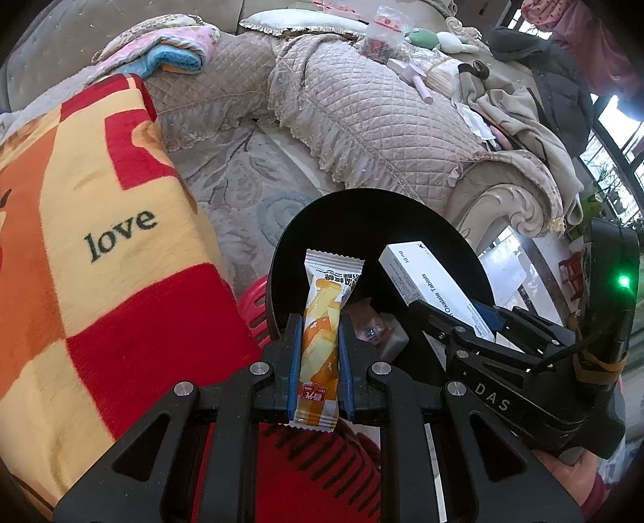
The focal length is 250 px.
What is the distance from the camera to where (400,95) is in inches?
21.81

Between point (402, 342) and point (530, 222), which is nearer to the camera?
point (402, 342)

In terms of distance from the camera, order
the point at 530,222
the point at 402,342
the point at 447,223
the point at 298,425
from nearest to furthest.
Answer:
the point at 298,425 < the point at 447,223 < the point at 402,342 < the point at 530,222

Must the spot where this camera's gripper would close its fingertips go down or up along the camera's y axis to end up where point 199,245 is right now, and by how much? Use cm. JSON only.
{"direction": "up", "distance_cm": 4.6}

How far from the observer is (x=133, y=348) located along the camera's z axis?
9.7 centimetres

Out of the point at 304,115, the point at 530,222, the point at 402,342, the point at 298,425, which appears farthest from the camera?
the point at 304,115

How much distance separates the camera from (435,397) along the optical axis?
0.067 m

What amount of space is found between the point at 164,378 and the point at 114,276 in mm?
68

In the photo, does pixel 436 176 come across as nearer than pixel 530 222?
No

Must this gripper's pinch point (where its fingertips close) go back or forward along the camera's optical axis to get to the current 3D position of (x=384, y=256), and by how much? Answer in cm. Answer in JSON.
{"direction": "forward", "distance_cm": 6.6}

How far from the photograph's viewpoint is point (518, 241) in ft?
3.636

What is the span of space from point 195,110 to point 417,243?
96.4 cm

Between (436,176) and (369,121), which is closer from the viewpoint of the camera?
(436,176)

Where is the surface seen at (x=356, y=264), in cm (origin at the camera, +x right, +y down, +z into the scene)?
(2.1, 0.1, 13.4)

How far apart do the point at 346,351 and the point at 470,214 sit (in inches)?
22.19

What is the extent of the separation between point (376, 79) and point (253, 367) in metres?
0.805

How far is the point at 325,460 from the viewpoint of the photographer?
0.099 meters

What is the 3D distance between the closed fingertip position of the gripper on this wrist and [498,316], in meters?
0.141

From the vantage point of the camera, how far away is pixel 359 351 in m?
0.088

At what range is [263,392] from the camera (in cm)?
7.0

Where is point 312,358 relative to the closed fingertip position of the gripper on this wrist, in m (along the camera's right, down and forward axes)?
(-0.002, 0.006, -0.031)

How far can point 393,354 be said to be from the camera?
0.988 feet

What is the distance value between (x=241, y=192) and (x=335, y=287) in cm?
76.8

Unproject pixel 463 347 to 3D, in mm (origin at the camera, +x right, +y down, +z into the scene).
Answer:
(82, 48, 116)

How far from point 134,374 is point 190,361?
0.034m

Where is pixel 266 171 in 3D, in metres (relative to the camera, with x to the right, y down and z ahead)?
(-0.193, -0.339, 0.859)

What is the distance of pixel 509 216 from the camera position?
415 mm
